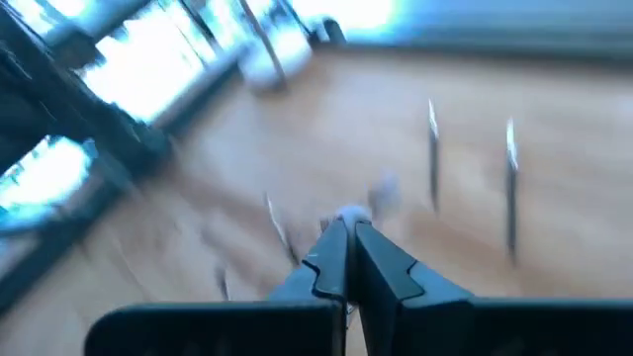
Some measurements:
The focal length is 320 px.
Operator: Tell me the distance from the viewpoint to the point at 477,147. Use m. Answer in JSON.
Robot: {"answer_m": 0.359}
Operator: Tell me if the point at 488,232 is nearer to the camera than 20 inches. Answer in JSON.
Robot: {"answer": true}
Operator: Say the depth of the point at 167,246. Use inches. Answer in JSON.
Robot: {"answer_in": 17.7}
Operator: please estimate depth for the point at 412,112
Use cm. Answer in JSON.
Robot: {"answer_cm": 42.7}
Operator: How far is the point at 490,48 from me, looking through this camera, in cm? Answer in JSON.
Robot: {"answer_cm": 42.4}
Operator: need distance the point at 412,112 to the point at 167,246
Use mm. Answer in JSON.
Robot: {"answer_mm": 387}
